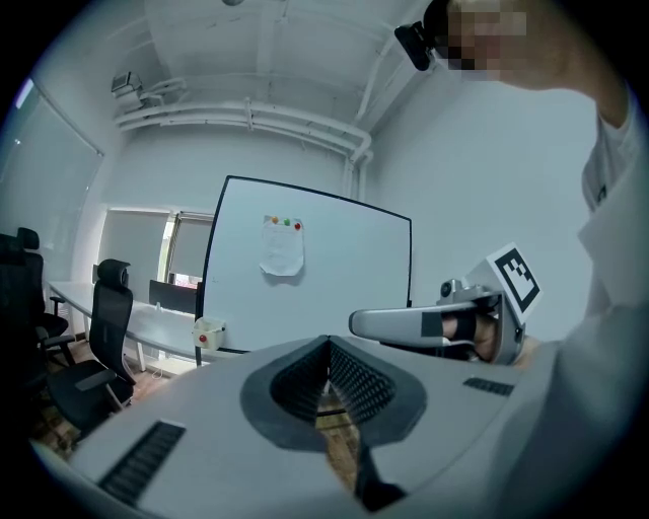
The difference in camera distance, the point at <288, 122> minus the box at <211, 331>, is 0.807 metres.
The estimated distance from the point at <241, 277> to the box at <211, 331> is 0.280 metres.
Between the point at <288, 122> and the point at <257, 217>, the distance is 1.451 metres.
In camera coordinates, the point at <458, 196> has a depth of 0.835 metres.
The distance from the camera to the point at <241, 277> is 0.672 metres.
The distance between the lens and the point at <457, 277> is 0.811 metres.
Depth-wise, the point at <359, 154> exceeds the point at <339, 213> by 0.768 metres.
